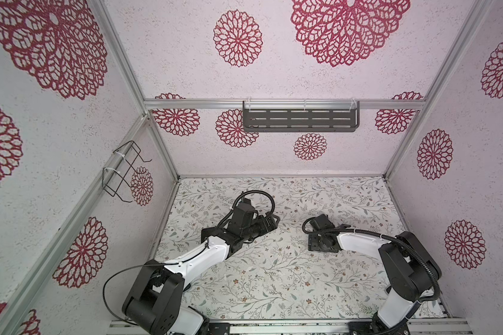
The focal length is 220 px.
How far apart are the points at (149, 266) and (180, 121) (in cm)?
75.9
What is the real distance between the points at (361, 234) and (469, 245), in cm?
46.9
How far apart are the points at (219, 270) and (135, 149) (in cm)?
56.8
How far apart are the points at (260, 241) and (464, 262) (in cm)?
76.1
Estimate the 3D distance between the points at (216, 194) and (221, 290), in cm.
48.8
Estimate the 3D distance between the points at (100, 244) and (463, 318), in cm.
128.0
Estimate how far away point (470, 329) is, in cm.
77.5
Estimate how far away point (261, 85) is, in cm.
90.1
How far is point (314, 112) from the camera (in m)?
0.982
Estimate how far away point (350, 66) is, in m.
0.849
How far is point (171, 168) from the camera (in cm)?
119.8
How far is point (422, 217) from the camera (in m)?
1.016
